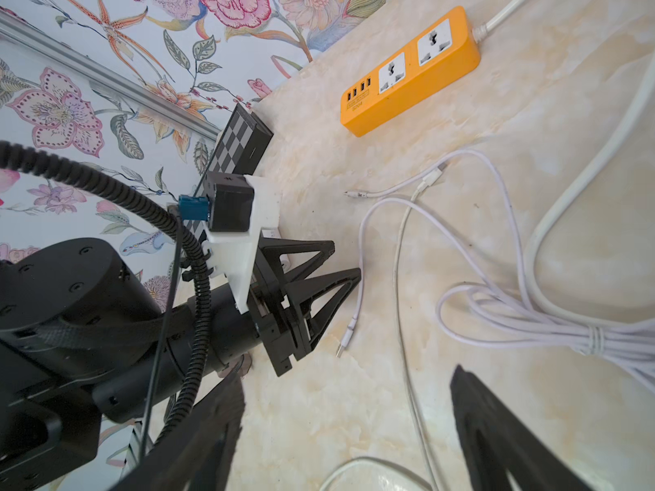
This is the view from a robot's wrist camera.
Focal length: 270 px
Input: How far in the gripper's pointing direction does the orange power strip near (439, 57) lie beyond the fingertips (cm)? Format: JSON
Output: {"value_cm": 24.1}
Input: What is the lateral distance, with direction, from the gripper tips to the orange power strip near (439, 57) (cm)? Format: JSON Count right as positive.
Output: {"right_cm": 8.2}
